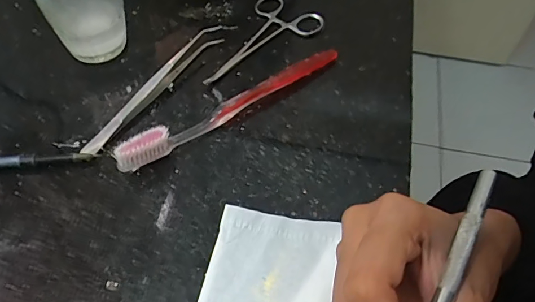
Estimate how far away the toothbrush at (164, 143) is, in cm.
31.3
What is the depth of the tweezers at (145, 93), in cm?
33.1
